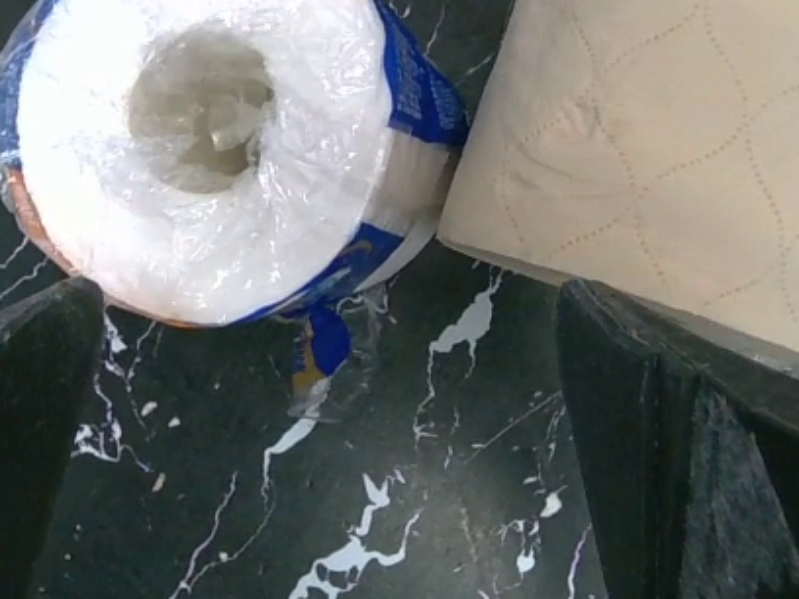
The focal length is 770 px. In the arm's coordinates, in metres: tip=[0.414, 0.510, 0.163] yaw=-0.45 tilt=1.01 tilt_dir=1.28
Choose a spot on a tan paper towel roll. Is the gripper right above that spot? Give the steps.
Tan paper towel roll: at (731, 40)
Where the gripper would land: (427, 290)
Offset right in the picture ≈ 0.083 m
Offset up in the picture ≈ 0.054 m
Picture right, in the arm's axes = (cos(yaw), sin(yaw)) = (cos(-0.45), sin(-0.45)) = (0.900, -0.435)
Picture up, in the arm's axes = (-sin(yaw), cos(yaw)) = (0.435, 0.900)
Move = offset right * picture right + offset up * picture up = 0.083 * (0.900, -0.435) + 0.054 * (0.435, 0.900) = (0.098, 0.012) m
Target = tip + move = (0.414, 0.510) + (0.098, 0.012) = (0.512, 0.522) m
Distance to move = sqrt(0.098^2 + 0.012^2) = 0.099 m
Lined up (within 0.02 m)? 0.099 >= 0.02, so no
